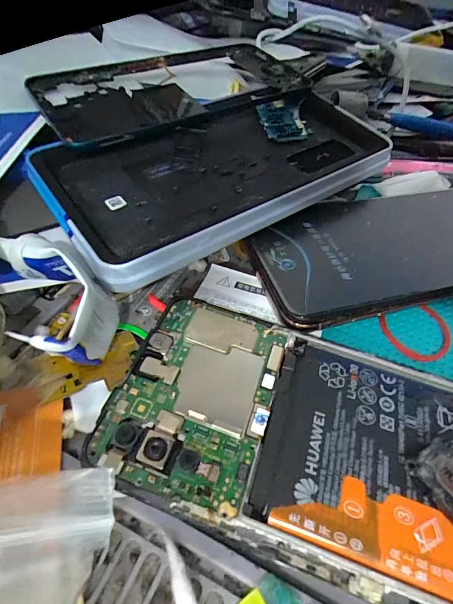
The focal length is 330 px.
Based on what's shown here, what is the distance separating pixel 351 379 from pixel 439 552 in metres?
0.051

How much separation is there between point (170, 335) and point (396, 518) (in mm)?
91

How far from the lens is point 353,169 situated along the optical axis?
7.21 inches

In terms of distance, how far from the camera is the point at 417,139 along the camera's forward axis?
0.265 meters

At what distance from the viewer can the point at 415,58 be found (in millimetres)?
307

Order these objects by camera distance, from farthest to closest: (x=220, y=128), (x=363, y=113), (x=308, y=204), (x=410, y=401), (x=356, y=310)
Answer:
(x=363, y=113)
(x=220, y=128)
(x=308, y=204)
(x=356, y=310)
(x=410, y=401)

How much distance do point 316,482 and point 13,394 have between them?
0.105 meters

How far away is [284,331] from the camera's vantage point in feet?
0.435

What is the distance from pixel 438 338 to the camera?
0.146 m

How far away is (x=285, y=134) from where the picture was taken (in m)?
0.199

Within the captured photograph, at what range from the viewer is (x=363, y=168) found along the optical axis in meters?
0.189

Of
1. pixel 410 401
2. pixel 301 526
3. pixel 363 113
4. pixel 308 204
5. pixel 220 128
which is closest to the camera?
pixel 301 526

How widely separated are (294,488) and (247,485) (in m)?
0.014

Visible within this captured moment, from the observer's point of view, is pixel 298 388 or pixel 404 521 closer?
pixel 404 521

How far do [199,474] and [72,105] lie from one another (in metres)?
0.203

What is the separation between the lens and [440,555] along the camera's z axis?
0.285ft

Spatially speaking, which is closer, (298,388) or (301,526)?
(301,526)

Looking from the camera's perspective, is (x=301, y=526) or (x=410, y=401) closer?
(x=301, y=526)

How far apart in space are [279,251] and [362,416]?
0.267 ft

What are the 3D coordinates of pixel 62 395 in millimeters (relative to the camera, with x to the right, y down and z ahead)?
(-59, 33, 118)

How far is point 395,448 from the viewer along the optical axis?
0.343 ft

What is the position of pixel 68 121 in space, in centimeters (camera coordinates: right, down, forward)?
(-8.6, -9.8, 17.9)

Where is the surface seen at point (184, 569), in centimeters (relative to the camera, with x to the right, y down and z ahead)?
(-1.1, 7.1, 8.8)
